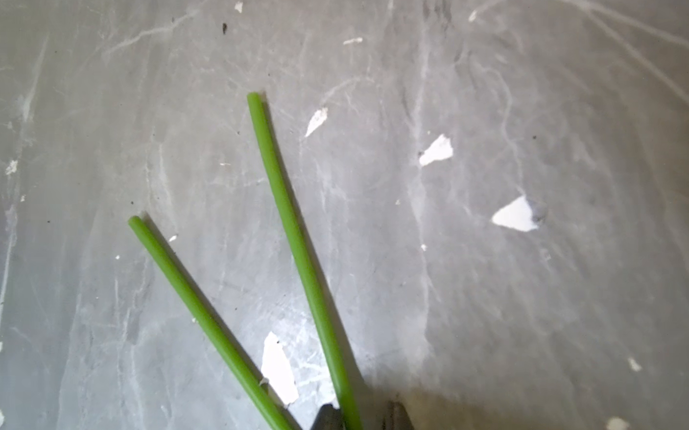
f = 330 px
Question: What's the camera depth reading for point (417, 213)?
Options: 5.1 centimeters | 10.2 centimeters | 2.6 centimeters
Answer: 10.2 centimeters

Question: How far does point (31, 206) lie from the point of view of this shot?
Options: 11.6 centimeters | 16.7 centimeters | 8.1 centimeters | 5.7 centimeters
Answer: 16.7 centimeters

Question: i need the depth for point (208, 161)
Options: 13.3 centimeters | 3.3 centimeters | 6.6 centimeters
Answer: 13.3 centimeters

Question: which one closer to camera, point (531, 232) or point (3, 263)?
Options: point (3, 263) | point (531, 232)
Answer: point (531, 232)

